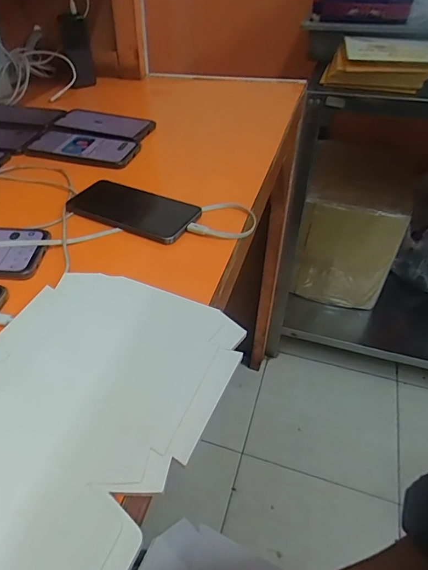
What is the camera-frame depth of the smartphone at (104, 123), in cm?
74.1
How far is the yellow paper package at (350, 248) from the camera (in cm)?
125.9
